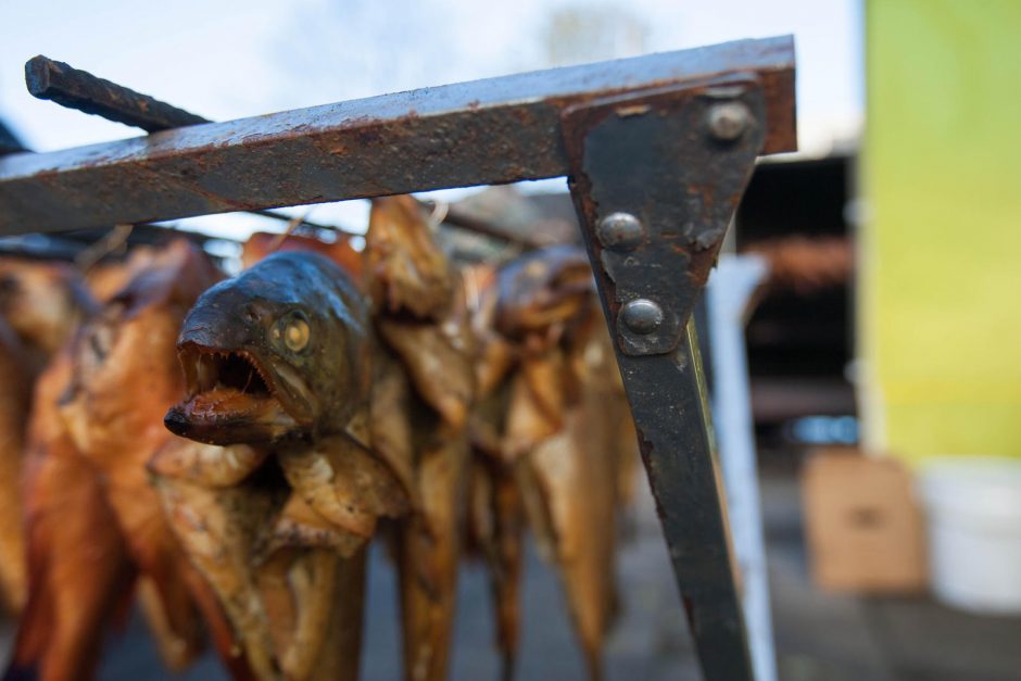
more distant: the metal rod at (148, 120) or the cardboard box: cardboard box
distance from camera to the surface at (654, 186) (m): 0.69
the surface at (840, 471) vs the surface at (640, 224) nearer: surface at (640, 224)
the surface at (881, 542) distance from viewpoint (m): 2.71
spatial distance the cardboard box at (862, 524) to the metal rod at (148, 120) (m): 2.31
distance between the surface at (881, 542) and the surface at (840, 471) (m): 0.19
